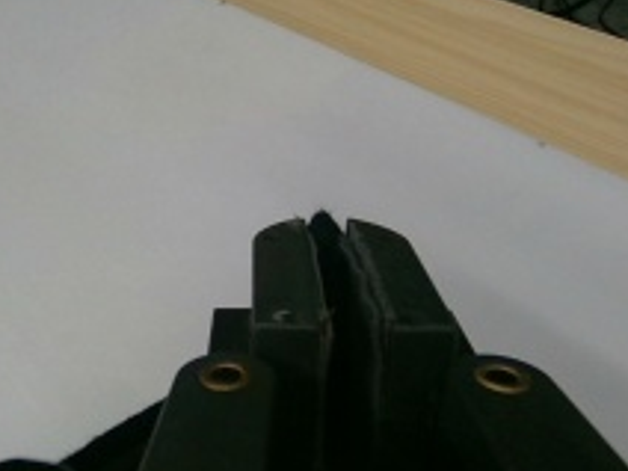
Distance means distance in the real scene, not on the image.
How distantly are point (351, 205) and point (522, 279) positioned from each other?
74 mm

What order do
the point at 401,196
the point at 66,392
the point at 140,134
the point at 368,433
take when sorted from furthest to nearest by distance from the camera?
the point at 140,134 > the point at 401,196 > the point at 66,392 > the point at 368,433

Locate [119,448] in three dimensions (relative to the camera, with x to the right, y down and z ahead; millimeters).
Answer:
(-21, 23, 67)

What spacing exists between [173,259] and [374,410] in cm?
20.4

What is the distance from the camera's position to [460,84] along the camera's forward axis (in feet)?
1.104

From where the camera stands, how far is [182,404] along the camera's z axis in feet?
0.215

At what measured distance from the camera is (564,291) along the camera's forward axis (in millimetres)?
238

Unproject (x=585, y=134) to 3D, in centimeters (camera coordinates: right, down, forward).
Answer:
(12.4, -4.7, 30.6)

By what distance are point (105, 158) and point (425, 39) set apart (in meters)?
0.185

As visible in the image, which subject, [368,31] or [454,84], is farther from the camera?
[368,31]

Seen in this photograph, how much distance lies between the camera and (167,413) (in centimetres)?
6.4

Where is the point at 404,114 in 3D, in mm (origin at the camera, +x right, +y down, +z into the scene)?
(41, -56, 299)

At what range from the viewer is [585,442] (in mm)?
63

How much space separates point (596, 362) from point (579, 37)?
0.193m

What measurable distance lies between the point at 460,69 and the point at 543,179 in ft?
0.331

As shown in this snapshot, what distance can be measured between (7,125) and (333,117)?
0.595 ft

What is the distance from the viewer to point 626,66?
0.326 m

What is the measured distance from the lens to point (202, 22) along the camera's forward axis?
36.4 cm

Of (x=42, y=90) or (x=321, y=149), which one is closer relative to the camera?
(x=321, y=149)

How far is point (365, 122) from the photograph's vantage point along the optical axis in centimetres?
29.9

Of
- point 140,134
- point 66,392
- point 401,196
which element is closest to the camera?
point 66,392

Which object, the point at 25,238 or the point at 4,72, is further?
the point at 4,72

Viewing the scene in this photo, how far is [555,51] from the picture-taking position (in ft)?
1.114
